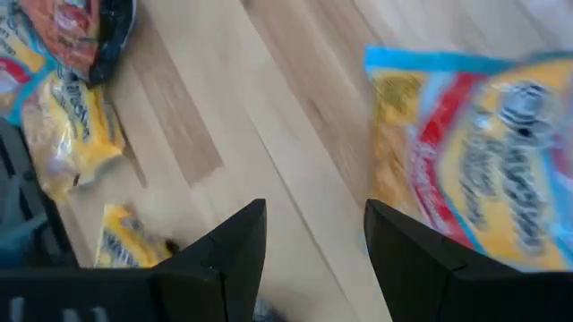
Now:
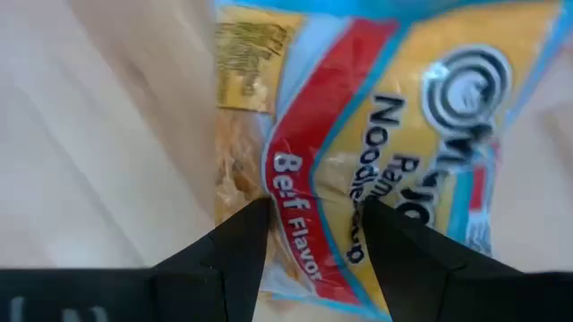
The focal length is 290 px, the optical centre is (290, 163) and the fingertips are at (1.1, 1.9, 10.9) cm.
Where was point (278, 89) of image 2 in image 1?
[419, 111]
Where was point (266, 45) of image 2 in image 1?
[407, 89]
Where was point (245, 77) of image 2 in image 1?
[396, 106]
